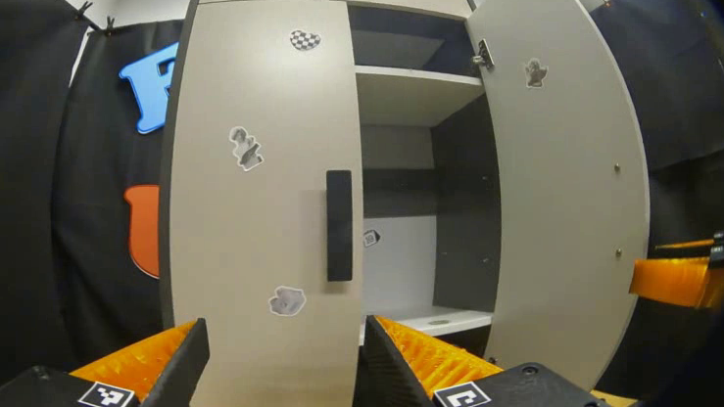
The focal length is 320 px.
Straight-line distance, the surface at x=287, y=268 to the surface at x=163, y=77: 31.5 inches.
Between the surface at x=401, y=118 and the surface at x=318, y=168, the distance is 12.3 inches.
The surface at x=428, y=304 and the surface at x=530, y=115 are 20.1 inches apart.
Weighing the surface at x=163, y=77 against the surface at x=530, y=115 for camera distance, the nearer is the surface at x=530, y=115.
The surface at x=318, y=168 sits 14.3 inches from the camera.
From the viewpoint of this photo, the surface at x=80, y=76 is 23.5 inches away.
